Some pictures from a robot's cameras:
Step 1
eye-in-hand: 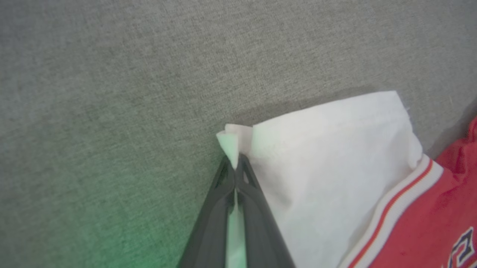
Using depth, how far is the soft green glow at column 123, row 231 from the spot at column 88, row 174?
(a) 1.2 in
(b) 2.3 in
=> (a)
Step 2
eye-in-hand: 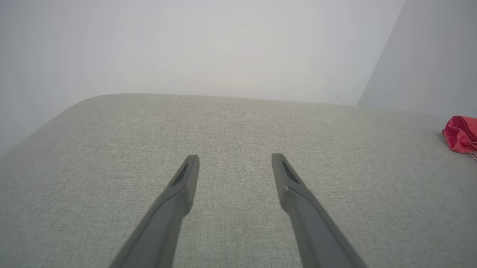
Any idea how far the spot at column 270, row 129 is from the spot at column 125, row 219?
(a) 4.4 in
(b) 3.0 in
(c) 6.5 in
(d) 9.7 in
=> (d)
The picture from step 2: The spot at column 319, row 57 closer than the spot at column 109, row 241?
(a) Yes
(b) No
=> (b)
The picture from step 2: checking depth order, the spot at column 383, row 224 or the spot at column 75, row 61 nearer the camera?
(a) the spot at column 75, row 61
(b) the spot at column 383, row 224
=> (b)
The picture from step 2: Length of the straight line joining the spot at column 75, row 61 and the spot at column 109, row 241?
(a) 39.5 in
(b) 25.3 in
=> (b)
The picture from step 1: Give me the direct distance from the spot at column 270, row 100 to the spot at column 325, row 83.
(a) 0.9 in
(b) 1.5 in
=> (b)
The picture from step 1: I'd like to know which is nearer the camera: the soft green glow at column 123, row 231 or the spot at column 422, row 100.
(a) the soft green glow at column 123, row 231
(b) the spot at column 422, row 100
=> (a)
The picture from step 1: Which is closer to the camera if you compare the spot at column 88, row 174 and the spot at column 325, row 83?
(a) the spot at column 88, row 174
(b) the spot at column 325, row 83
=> (a)
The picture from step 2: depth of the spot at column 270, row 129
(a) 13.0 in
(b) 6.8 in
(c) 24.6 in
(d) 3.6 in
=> (a)
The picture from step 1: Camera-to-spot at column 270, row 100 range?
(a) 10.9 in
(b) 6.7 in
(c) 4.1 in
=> (c)
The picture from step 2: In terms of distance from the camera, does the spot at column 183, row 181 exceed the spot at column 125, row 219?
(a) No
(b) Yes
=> (a)
